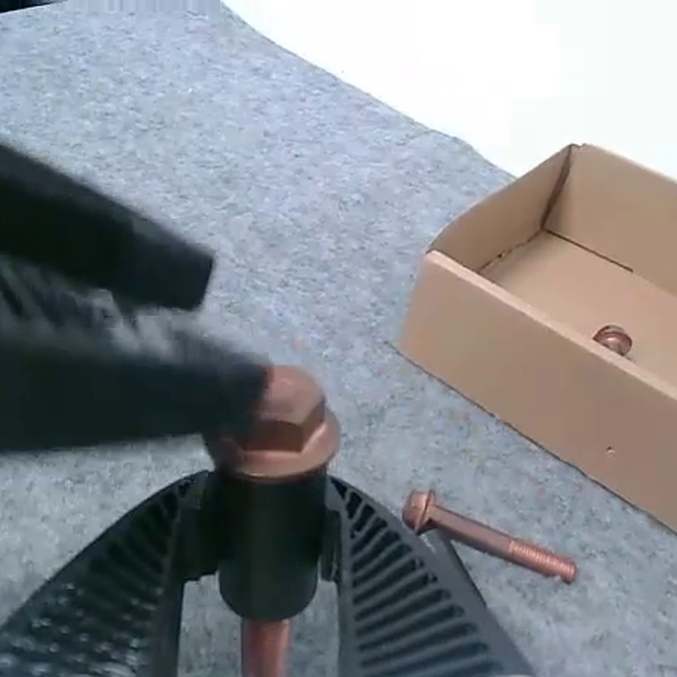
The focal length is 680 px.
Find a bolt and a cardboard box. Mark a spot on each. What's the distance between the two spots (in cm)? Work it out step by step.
Bolt: pixel (422, 515), depth ≈ 29.0 cm
Cardboard box: pixel (594, 242), depth ≈ 46.3 cm
Difference across the image ≈ 20.6 cm
Depth difference = 46.3 − 29.0 = 17.3 cm
Distance = √(difference across the image² + depth difference²) = √(20.6² + 17.3²) = 26.9 cm
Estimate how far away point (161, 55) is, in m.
0.60
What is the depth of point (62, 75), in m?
0.55
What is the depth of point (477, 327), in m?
0.33
